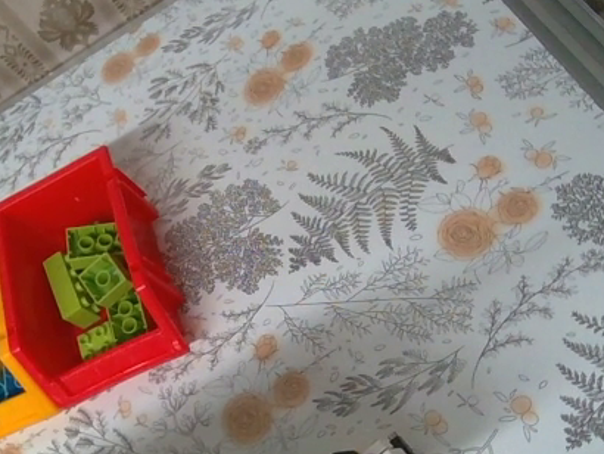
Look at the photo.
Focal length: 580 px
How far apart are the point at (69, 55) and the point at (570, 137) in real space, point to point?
541 mm.
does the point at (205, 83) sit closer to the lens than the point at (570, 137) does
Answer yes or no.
No.
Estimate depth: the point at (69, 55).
674 mm.
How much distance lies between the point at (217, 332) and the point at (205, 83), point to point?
256 mm.
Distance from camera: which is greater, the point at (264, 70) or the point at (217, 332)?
The point at (264, 70).
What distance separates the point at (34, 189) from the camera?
476 mm.
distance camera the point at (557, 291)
405 mm.
